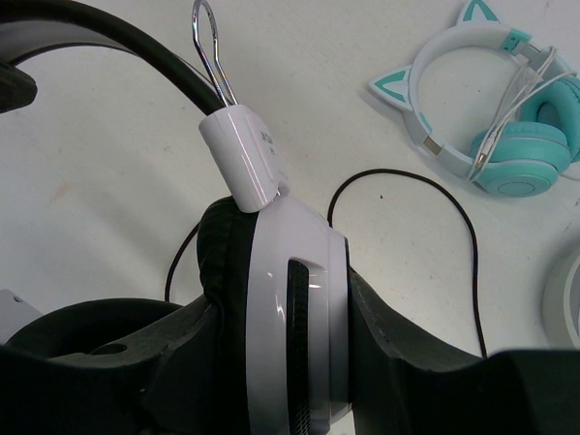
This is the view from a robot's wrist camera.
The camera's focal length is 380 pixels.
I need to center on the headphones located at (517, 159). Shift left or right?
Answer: Right.
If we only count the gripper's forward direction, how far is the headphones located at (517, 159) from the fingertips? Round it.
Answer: 19 cm.
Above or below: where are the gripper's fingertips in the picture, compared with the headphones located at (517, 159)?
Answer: Below.
